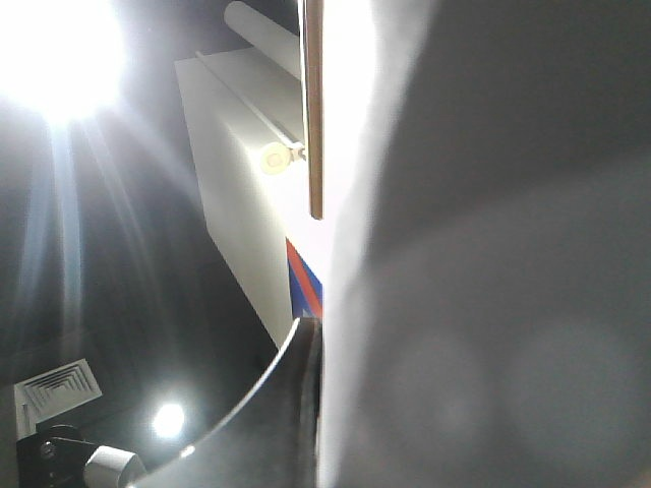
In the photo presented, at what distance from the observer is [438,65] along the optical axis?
0.070m

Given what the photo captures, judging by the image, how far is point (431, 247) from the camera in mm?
70

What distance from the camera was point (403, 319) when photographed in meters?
0.072

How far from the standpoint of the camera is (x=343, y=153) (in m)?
0.088

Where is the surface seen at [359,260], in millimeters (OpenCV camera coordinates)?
(5, 5, 80)

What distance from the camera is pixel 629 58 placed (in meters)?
0.058

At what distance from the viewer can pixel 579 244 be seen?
2.36 inches

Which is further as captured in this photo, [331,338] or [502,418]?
[331,338]

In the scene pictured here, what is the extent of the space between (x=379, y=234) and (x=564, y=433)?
0.114 ft

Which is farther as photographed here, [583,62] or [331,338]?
[331,338]

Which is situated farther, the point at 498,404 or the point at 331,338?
the point at 331,338

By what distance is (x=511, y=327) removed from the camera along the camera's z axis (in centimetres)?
6.4

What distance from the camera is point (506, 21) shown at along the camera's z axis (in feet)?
0.210

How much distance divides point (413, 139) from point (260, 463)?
4.8cm

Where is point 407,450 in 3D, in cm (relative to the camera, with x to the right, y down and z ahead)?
(1.1, 3.0, 6.9)

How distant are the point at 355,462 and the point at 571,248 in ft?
0.136

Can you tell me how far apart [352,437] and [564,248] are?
0.130 feet

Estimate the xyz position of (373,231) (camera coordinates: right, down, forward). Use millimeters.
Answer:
(7, 1, 77)

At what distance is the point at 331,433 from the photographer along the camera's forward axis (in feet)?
0.258

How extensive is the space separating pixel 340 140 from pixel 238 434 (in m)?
0.054
